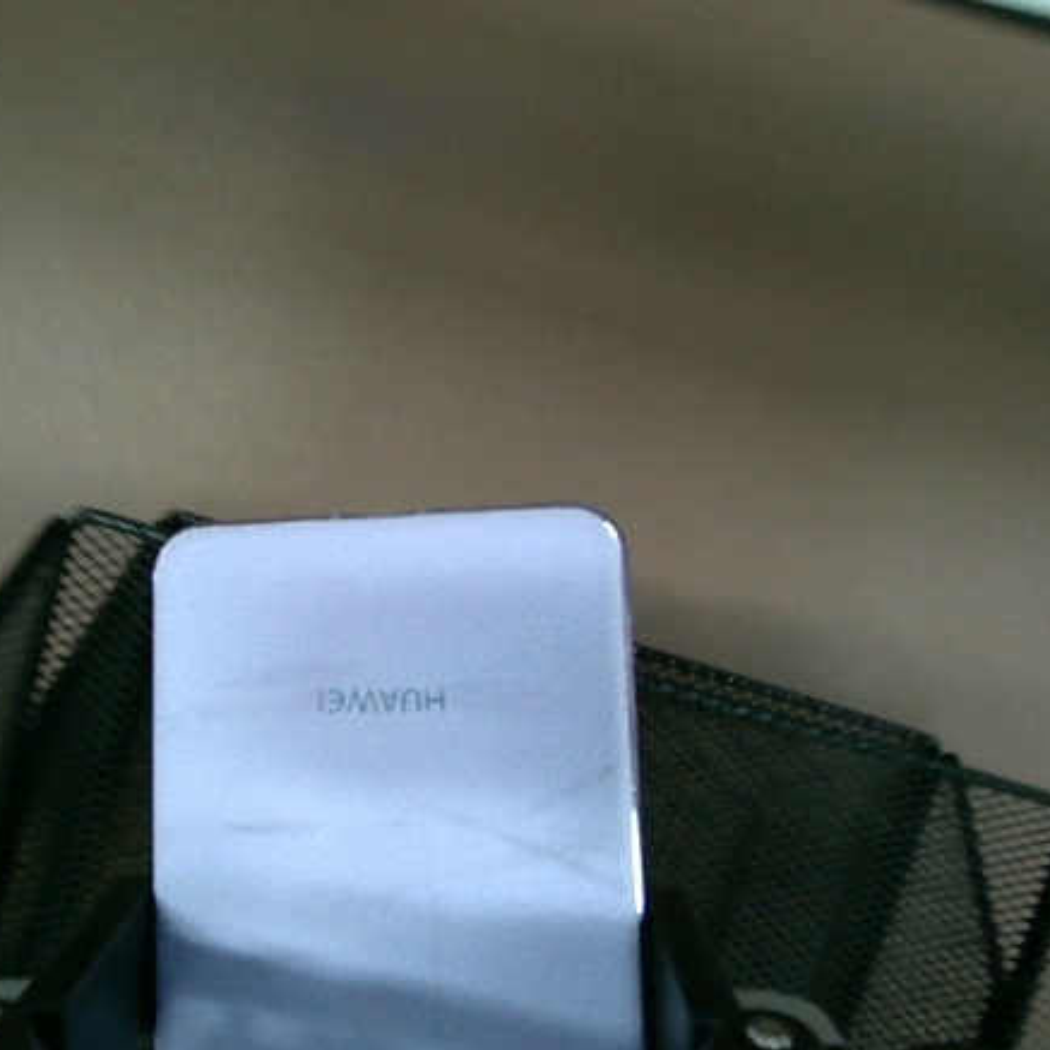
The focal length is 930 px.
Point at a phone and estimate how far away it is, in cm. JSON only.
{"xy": [395, 770], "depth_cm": 13.8}
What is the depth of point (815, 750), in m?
0.28
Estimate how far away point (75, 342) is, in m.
0.27
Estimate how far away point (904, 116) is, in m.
0.28
